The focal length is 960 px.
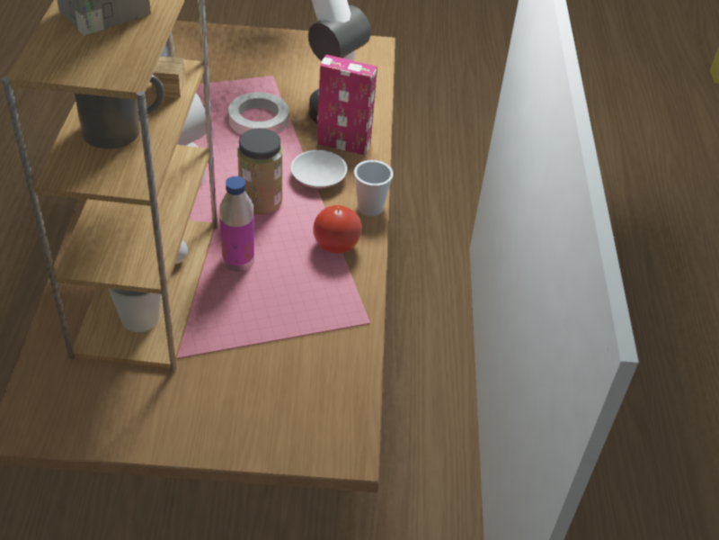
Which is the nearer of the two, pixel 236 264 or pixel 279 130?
pixel 236 264

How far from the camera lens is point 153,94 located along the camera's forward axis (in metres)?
1.325

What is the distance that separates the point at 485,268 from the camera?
7.221 ft

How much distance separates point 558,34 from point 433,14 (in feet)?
6.025

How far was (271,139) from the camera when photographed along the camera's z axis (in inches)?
62.27

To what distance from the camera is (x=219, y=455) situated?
1.313 metres

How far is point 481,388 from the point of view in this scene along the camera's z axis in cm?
213.0

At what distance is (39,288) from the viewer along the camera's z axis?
2336mm

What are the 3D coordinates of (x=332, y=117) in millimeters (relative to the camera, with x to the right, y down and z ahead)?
(-48, -276, 1748)

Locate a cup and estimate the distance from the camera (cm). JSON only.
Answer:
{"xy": [372, 186], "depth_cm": 161.2}

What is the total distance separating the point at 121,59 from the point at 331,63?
0.631 metres

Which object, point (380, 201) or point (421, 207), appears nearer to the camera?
point (380, 201)

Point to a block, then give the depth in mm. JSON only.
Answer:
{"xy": [170, 76], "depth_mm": 1303}

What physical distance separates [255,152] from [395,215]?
1077mm

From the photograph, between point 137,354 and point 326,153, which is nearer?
point 137,354

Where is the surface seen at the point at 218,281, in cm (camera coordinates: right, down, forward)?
(-22.4, 1.8, 153.7)

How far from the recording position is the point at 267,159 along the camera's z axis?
1570 millimetres

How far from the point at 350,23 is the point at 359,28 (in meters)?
0.022

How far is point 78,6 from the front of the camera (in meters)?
1.110
